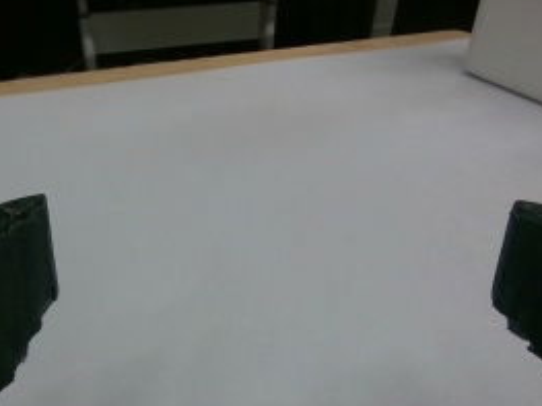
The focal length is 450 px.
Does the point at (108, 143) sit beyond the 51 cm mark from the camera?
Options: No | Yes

No

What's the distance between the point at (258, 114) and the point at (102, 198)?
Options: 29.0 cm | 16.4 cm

16.4 cm

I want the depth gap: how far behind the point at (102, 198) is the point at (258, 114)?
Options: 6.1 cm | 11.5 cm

11.5 cm

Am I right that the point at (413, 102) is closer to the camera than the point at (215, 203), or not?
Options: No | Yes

No

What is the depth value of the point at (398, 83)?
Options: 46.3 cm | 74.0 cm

46.3 cm

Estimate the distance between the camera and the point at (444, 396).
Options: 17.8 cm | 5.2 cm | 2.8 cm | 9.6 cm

17.8 cm

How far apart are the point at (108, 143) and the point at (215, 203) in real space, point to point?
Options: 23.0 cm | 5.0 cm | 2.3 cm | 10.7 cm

10.7 cm

